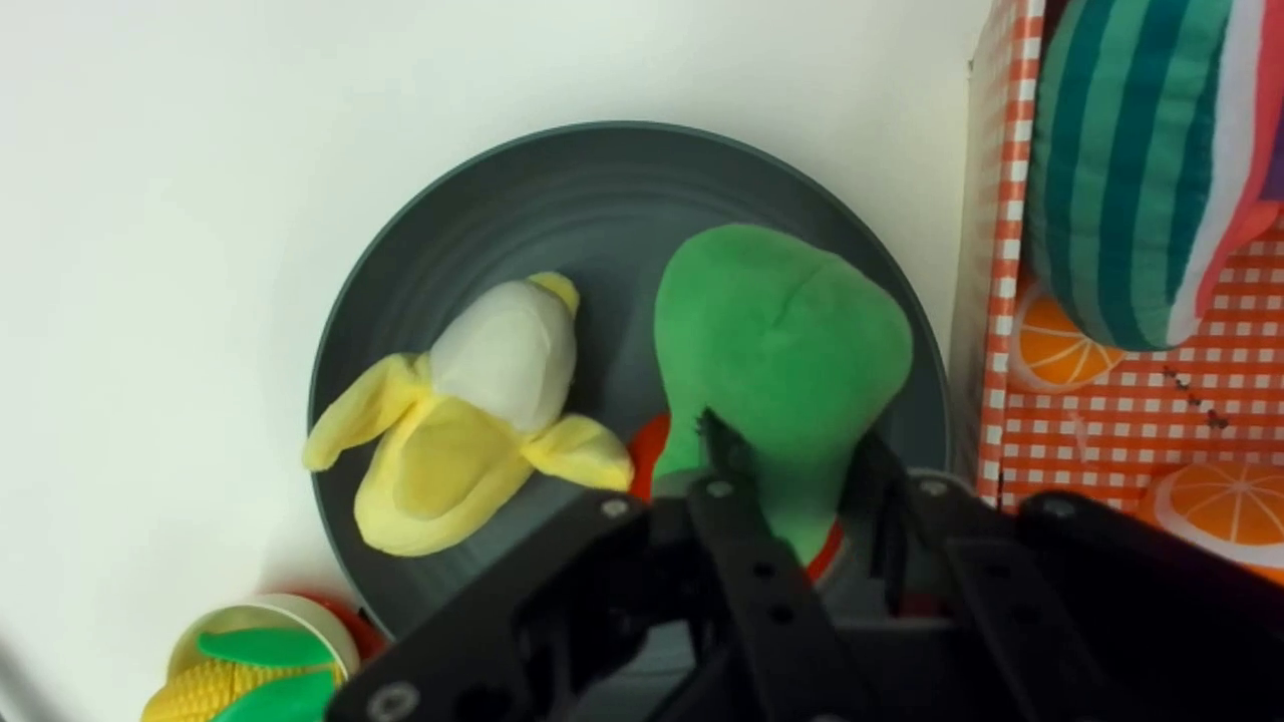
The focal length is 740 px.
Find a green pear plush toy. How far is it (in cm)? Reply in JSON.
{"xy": [782, 332], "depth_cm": 14.6}
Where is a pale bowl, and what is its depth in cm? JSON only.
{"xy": [265, 609], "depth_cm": 31.1}
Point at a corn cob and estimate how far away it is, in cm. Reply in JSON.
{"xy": [212, 690], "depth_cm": 29.6}
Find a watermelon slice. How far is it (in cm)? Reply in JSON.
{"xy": [1117, 179], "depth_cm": 19.2}
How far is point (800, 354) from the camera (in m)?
0.145
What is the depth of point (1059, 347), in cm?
26.5
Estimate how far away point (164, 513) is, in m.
0.348
